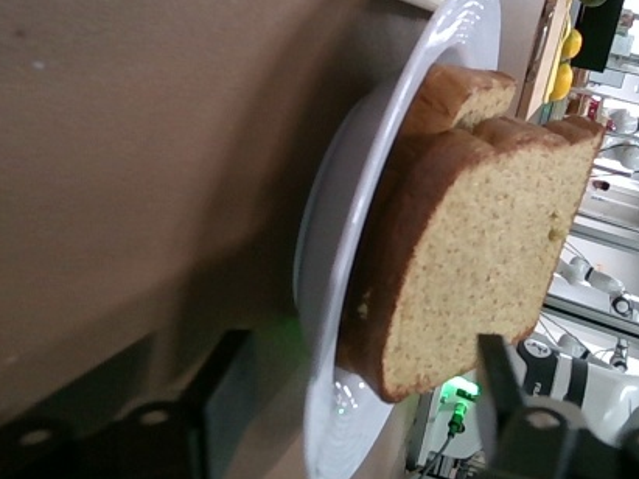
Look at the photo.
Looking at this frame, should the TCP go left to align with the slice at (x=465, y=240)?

No

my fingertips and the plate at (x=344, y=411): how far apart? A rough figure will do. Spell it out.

Three inches

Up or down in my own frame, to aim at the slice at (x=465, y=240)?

Up

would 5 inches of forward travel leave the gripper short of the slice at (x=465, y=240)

No

